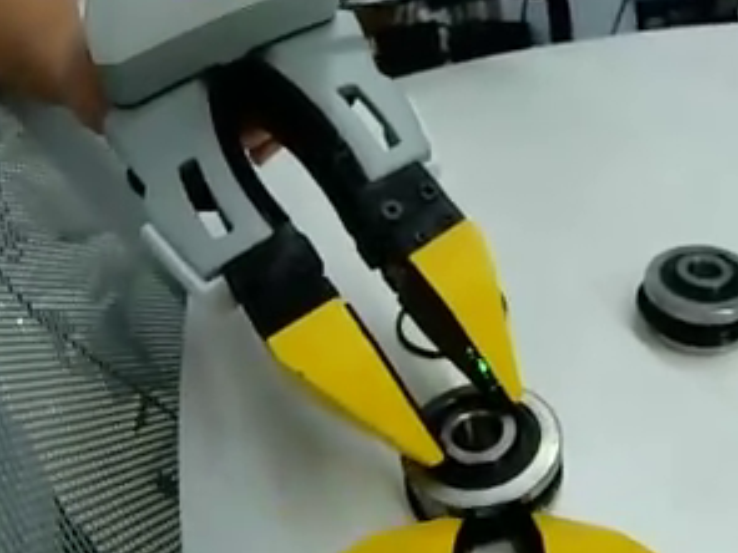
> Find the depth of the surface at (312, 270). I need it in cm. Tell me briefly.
It's about 12.5cm away.
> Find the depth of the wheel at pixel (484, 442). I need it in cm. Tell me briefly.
It's about 12.7cm away.
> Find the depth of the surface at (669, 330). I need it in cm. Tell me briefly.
It's about 14.8cm away.
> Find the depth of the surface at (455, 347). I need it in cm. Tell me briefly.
It's about 13.5cm away.
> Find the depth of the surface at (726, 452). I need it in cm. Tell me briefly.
It's about 11.3cm away.
